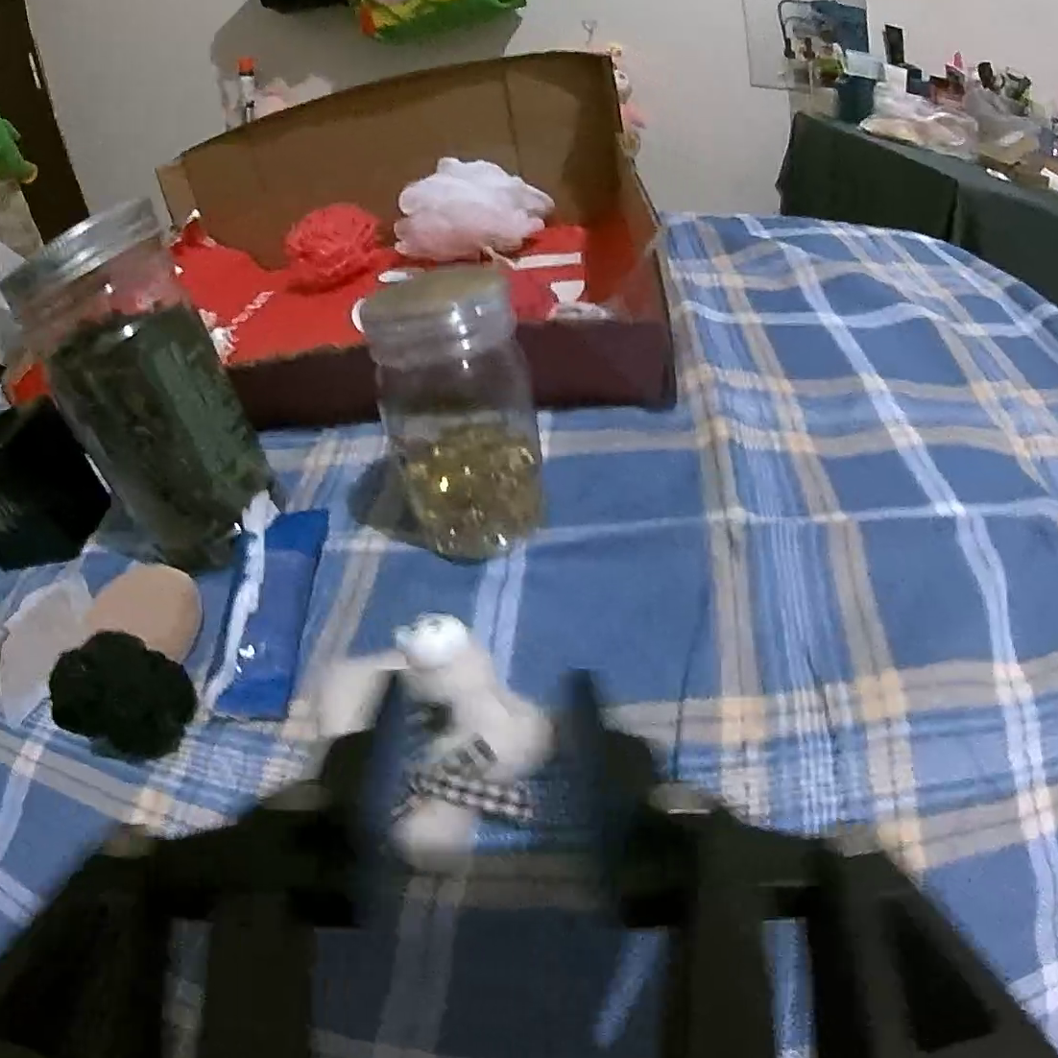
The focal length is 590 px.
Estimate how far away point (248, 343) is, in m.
0.335
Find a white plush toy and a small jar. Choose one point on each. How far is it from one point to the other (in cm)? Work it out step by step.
White plush toy: pixel (460, 689), depth ≈ 12.6 cm
Small jar: pixel (465, 430), depth ≈ 15.3 cm
Gap in the image plane ≈ 6.1 cm
Depth gap = 15.3 - 12.6 = 2.7 cm
Distance = sqrt(gap in the image plane^2 + depth gap^2) = sqrt(6.1^2 + 2.7^2) = 6.7 cm
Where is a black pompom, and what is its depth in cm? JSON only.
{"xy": [124, 694], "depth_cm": 13.1}
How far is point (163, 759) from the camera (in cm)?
14.4
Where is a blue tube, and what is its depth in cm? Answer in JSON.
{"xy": [277, 613], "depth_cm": 16.6}
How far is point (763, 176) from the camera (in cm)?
101.0
